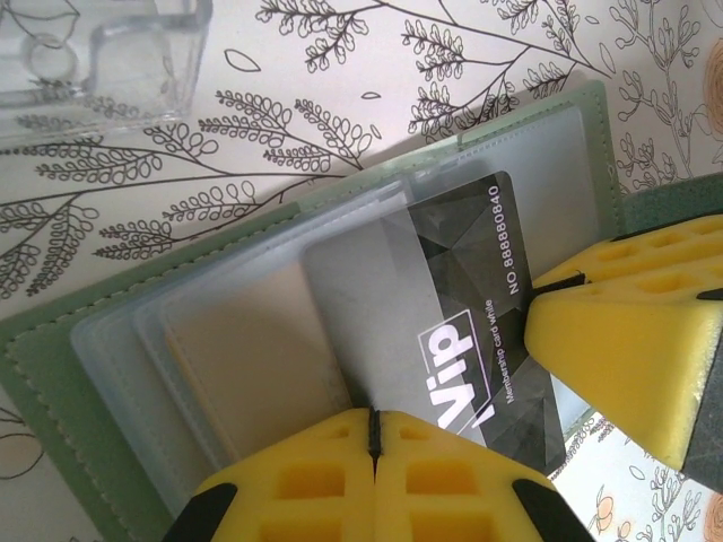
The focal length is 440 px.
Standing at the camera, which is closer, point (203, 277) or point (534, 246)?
point (203, 277)

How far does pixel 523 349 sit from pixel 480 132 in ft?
0.190

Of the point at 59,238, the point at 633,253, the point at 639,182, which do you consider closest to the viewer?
the point at 59,238

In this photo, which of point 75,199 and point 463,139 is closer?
point 75,199

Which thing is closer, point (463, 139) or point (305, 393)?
point (305, 393)

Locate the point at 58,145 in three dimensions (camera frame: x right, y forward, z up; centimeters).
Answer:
(-5.1, 7.3, 2.1)

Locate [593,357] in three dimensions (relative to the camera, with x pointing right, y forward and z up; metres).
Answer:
(0.049, 0.095, -0.019)

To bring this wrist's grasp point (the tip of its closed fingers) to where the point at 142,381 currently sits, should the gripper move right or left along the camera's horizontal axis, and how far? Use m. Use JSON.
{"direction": "left", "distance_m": 0.043}

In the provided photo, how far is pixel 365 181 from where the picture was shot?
102 mm

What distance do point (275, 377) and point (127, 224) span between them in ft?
0.132

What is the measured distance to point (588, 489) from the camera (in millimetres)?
158

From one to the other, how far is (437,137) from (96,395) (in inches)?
3.65

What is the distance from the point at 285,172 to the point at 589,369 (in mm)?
78

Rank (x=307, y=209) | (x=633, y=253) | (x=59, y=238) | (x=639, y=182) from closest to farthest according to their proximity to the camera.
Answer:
(x=59, y=238) → (x=307, y=209) → (x=633, y=253) → (x=639, y=182)

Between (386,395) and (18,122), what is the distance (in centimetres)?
8.4

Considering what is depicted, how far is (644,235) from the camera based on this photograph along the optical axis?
123 millimetres

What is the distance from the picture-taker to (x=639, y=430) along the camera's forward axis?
0.288ft

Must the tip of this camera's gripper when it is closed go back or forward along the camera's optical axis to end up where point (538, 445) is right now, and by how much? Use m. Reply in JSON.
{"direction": "forward", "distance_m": 0.029}

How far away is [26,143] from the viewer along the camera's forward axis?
71 mm

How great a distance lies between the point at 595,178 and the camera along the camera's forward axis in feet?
0.464

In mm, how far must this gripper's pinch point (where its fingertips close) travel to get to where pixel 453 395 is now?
23

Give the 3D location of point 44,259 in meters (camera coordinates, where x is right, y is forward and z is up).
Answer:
(-0.054, 0.073, 0.002)

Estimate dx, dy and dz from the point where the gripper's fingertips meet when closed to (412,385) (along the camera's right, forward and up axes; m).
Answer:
(0.009, 0.006, 0.009)

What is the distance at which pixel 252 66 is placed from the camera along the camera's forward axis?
8.7cm

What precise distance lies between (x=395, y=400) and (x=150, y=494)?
0.172 feet

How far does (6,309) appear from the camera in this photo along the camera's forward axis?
0.235 feet

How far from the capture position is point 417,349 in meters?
0.099
